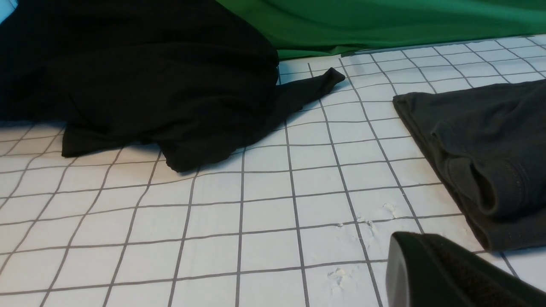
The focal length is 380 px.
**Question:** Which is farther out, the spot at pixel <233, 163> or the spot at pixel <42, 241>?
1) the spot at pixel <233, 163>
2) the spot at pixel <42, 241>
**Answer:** 1

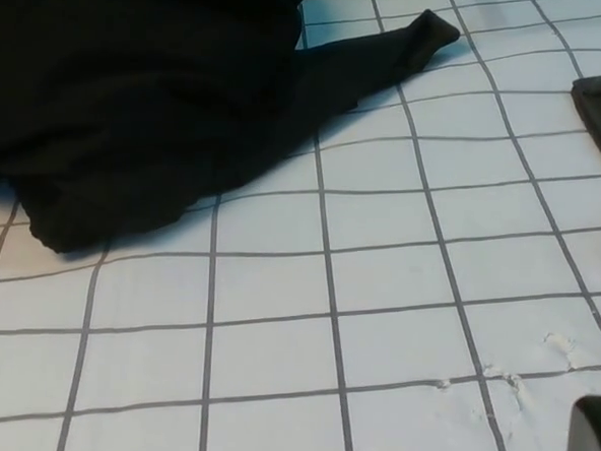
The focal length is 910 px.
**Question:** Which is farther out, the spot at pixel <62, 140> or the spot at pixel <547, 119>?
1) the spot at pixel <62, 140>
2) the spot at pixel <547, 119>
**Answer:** 2

